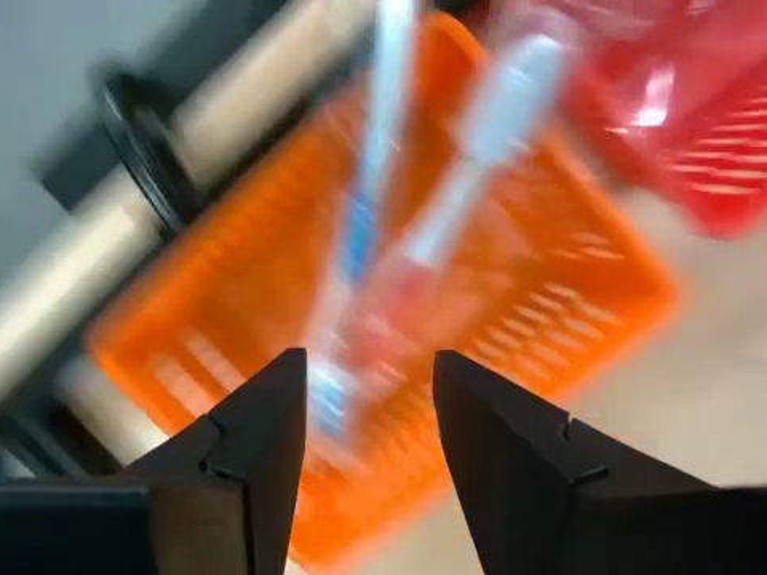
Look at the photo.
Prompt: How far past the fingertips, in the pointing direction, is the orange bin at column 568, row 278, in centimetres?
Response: Approx. 8.2 cm.

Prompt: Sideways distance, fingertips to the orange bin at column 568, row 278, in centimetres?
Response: 7.7 cm to the right.

